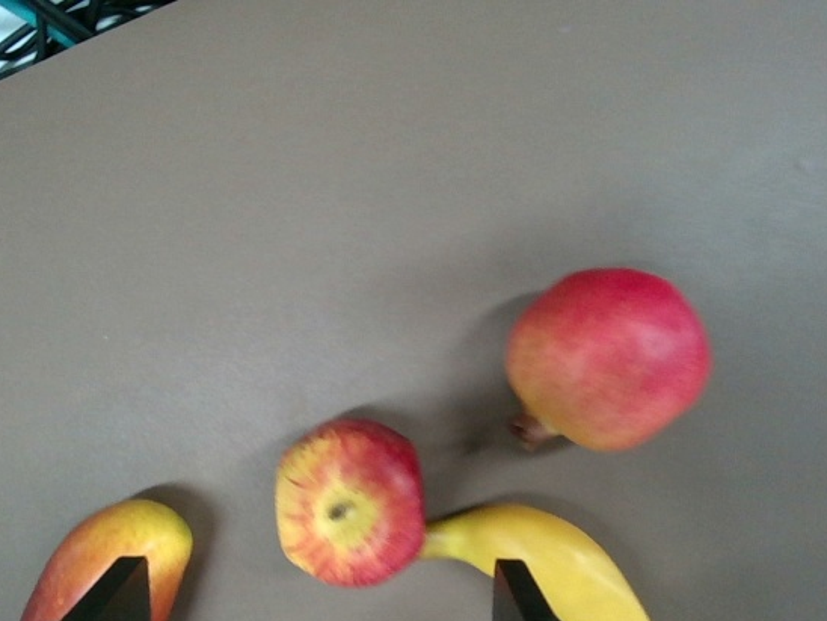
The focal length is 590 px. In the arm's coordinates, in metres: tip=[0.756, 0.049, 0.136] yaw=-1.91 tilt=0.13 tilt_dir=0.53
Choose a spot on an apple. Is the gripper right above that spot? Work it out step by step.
Apple: pixel (347, 479)
Spot straight below the gripper: (350, 522)
Error right in the image ≈ 0.000 m
Error up in the image ≈ 0.017 m
Image right, in the arm's axes = (cos(yaw), sin(yaw)) = (cos(-1.91), sin(-1.91)) = (-0.333, -0.943)
Image up, in the arm's axes = (-sin(yaw), cos(yaw)) = (0.943, -0.333)
Move = error right · image right + error up · image up = 0.000 · (-0.333, -0.943) + 0.017 · (0.943, -0.333) = (0.016, -0.006) m
Target = tip + move = (0.756, 0.049) + (0.016, -0.006) = (0.772, 0.043) m
Length of the move = √(0.016² + (-0.006)²) = 0.017 m
Lined up (within 0.02 m)? 0.017 < 0.02, so yes
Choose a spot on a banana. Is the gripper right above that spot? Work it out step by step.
Banana: pixel (589, 596)
Spot straight below the gripper: (350, 522)
Error right in the image ≈ 0.101 m
Error up in the image ≈ -0.041 m
Image right, in the arm's axes = (cos(yaw), sin(yaw)) = (cos(-1.91), sin(-1.91)) = (-0.333, -0.943)
Image up, in the arm's axes = (-sin(yaw), cos(yaw)) = (0.943, -0.333)
Move = error right · image right + error up · image up = 0.101 · (-0.333, -0.943) + (-0.041) · (0.943, -0.333) = (-0.072, -0.082) m
Target = tip + move = (0.756, 0.049) + (-0.072, -0.082) = (0.684, -0.033) m
Length of the move = √((-0.072)² + (-0.082)²) = 0.109 m
Lined up (within 0.02 m)? 0.109 ≥ 0.02, so no
